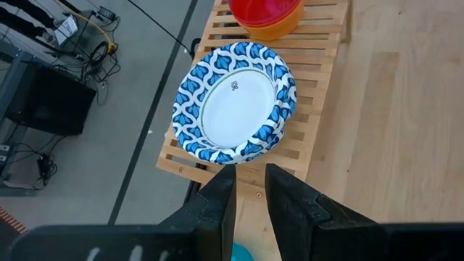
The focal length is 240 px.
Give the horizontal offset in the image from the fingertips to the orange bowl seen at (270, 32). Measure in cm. Around 4.5 cm to the right.
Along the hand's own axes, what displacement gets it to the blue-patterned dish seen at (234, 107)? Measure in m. It's 0.010 m to the left, 0.037 m down and 0.280 m forward in the gripper's frame.
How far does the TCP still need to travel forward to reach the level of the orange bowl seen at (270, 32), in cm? 30.1 cm more.
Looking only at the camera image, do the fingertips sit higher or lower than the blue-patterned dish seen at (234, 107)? In the camera image, the fingertips appear lower than the blue-patterned dish seen at (234, 107).
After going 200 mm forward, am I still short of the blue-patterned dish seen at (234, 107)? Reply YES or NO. YES.
